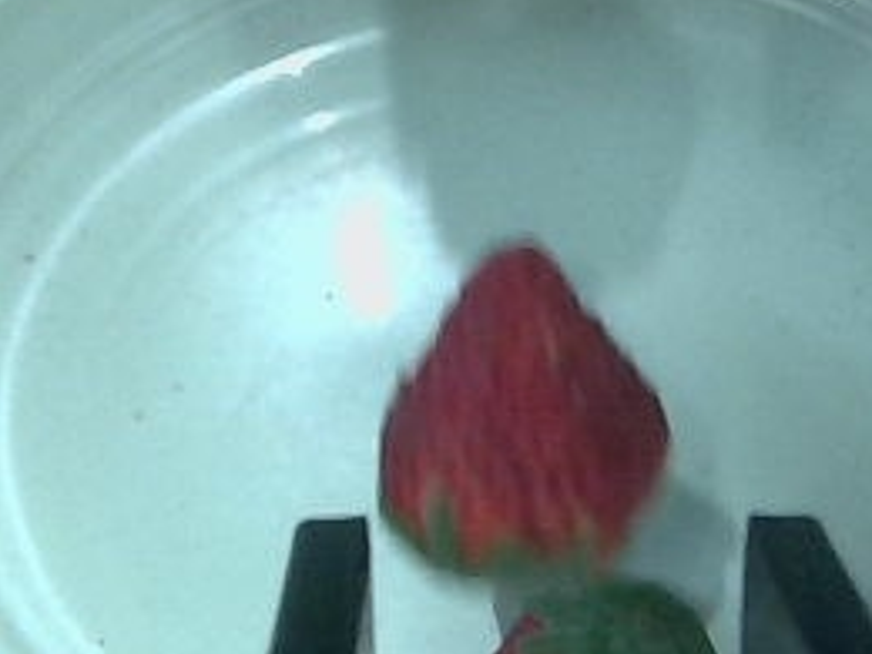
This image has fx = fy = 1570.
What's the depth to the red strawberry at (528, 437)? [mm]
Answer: 170 mm
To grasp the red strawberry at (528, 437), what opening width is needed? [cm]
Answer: 3.0 cm
